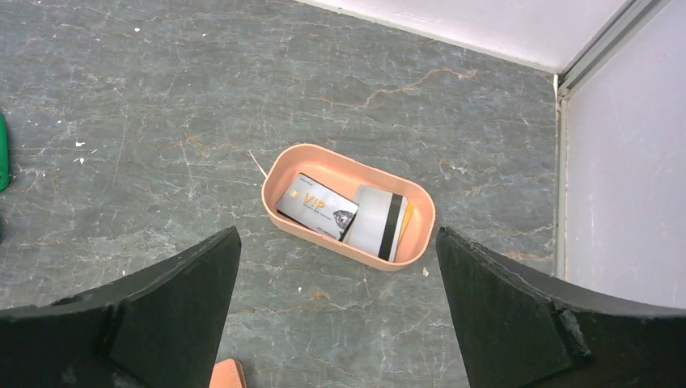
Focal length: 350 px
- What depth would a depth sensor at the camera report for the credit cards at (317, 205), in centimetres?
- 41.5 centimeters
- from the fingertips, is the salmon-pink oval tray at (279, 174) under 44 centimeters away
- yes
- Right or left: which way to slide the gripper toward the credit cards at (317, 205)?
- left
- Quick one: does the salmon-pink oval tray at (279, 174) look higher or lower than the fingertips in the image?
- higher
